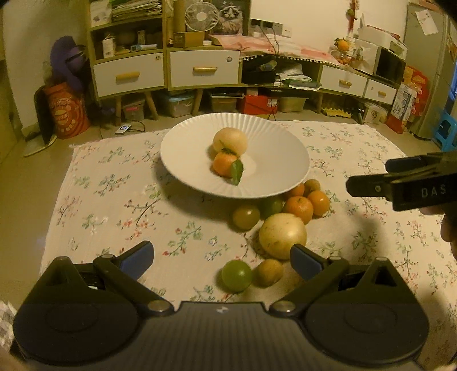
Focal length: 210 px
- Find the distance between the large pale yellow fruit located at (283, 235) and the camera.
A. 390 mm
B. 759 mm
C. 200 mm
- C
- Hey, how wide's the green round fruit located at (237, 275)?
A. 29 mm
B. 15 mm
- A
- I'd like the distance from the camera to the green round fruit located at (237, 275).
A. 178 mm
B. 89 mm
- A
